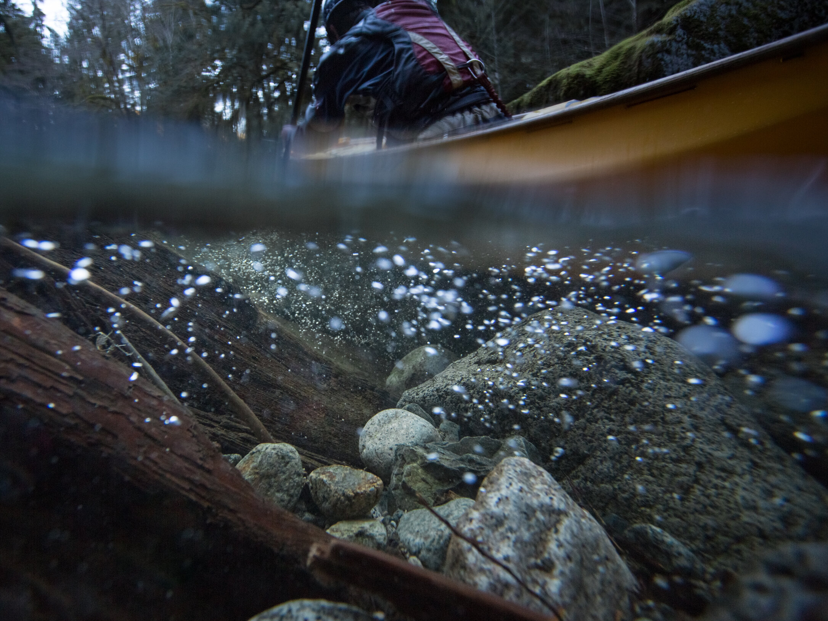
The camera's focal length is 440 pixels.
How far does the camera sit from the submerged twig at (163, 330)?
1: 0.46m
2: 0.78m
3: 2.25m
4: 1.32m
2
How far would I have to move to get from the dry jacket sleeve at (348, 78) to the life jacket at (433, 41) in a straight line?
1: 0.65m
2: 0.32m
2
